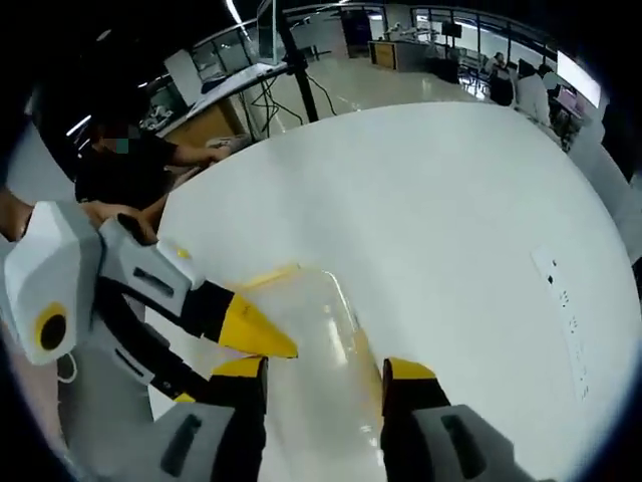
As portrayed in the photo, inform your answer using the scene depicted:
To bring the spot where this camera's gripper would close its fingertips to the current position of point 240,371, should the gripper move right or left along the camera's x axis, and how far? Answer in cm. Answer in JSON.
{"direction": "left", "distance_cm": 5.1}

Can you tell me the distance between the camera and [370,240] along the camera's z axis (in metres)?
0.23

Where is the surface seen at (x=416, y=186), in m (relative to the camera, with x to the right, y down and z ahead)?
(0.130, -0.097, 0.260)

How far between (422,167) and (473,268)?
0.17 meters

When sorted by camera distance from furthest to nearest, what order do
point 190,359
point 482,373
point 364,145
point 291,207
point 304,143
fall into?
point 304,143 → point 364,145 → point 291,207 → point 190,359 → point 482,373

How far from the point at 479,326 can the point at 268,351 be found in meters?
0.20

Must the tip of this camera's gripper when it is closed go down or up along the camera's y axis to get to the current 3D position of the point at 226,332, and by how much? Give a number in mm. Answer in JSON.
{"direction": "up", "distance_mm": 21}

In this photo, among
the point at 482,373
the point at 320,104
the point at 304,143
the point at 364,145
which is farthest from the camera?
the point at 320,104

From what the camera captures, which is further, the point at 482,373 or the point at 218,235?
the point at 218,235

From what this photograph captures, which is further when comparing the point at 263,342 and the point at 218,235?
the point at 218,235

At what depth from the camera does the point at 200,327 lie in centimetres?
8.1

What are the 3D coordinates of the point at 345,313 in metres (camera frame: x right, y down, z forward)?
(0.022, 0.056, 0.198)

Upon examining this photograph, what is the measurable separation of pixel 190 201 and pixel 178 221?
0.162 ft

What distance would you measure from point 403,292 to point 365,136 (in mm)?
296

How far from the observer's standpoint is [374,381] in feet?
0.53

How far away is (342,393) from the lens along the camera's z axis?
0.529 ft

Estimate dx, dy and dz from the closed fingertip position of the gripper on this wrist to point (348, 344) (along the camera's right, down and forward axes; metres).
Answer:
(0.013, 0.027, 0.055)

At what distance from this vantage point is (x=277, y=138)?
1.299 ft

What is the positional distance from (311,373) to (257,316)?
0.12 metres

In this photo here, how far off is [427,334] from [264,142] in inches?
17.88

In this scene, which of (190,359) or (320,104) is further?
(320,104)

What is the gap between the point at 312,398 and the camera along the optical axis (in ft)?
0.53

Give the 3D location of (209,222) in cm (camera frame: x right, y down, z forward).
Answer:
(-18.2, -5.4, 30.1)

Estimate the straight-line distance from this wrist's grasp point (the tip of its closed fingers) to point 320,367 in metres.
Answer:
0.07

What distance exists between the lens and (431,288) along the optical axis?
19.2 cm

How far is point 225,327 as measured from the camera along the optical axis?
0.08m

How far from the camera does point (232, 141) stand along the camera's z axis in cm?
78.8
